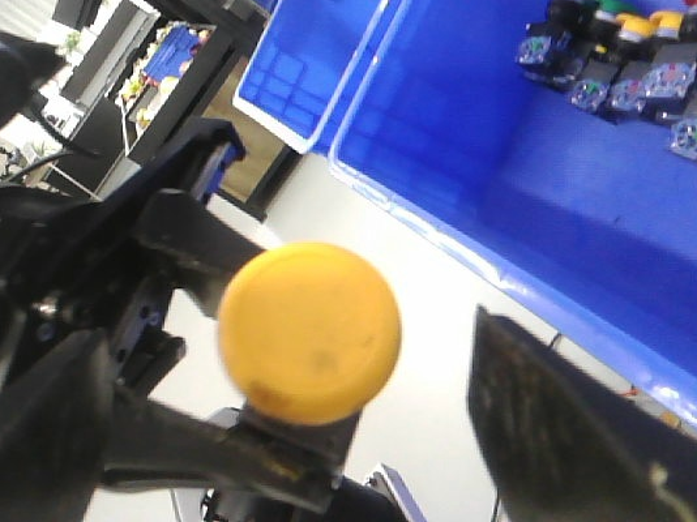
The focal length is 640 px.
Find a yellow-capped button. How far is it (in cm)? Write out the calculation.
Pixel: (309, 320)
Endpoints: (219, 334), (400, 334)
Apparent span = 400 - 219 = 181 px
True span ~ 3.7 cm
Depth = focal length * true span / apparent span = 640 * 3.7 / 181 = 13.1 cm
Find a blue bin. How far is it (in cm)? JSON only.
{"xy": [571, 208], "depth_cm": 52.0}
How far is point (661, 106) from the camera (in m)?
0.43
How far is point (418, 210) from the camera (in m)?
0.42
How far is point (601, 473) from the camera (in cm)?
7.3
